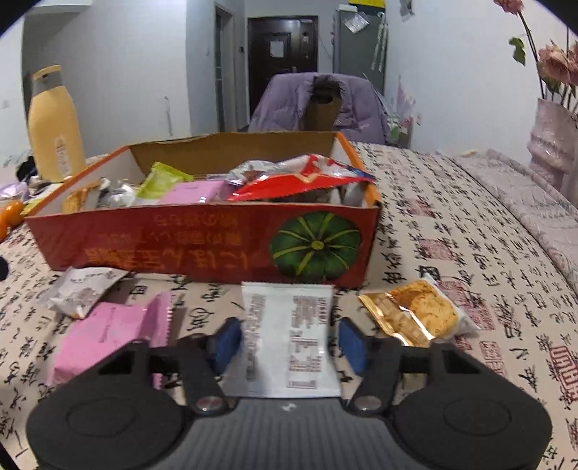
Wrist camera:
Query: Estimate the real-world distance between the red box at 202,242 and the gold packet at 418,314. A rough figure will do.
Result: About 14 centimeters.
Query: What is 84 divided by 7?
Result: 12.
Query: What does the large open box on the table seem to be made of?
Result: Wood, by the look of it.
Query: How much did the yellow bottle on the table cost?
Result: Can't tell from the photo.
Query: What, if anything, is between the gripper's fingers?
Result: A whitish, shiny packet.
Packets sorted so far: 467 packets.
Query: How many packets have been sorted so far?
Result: 467 packets.
